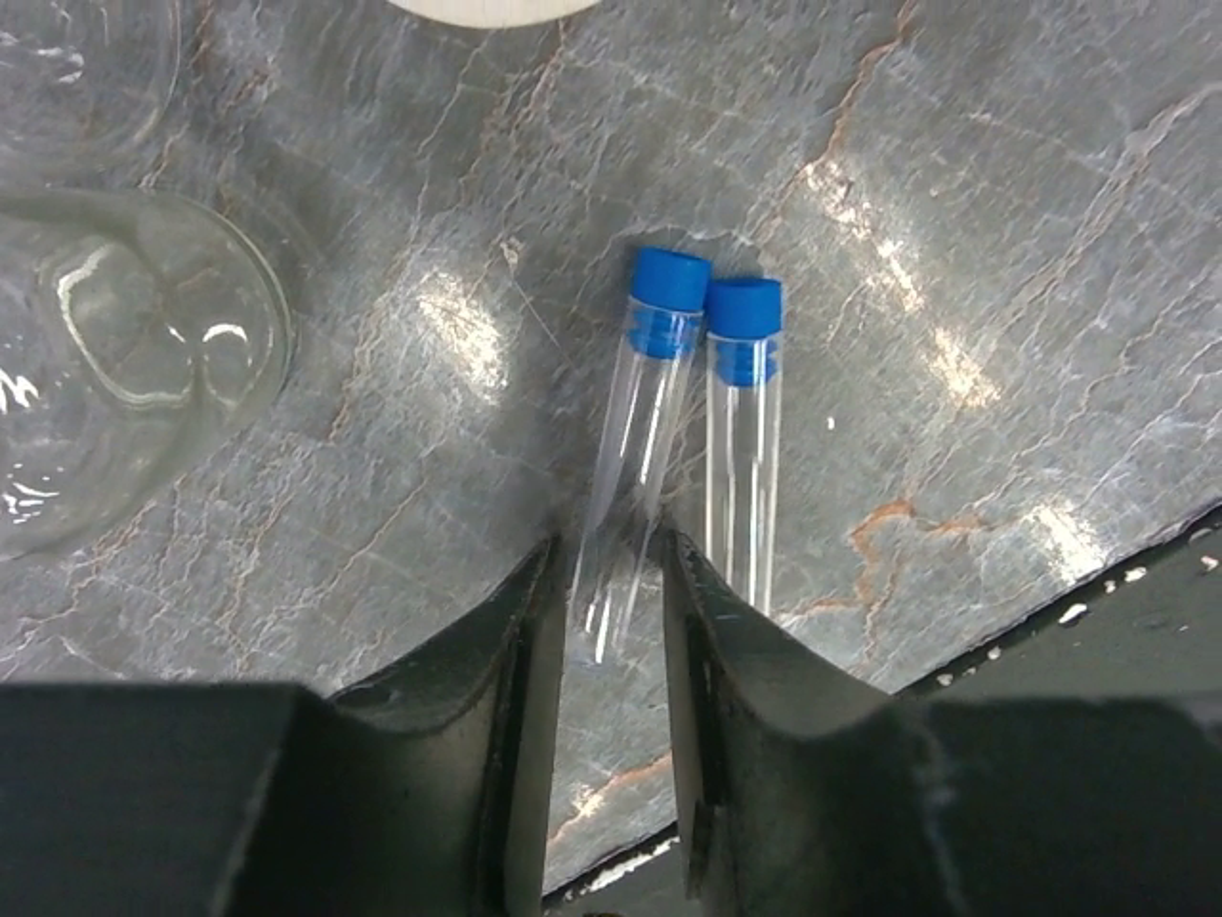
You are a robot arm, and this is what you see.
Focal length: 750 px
In camera-relative terms, what left/right, up/down and forward/back movement carries the blue-capped tube seen at (659, 335) to the position of the blue cap seen at (745, 306)? (Unit: cm)
1.4 to the right, 0.4 up, 0.5 back

Is a gripper opening of 2.9 cm wide enough to fit around the blue cap seen at (745, 306)? Write 1 for yes and 0 for no.
1

is the blue-capped tube narrow enough for a gripper opening of 3.2 cm? Write 1 for yes and 0 for no.
1

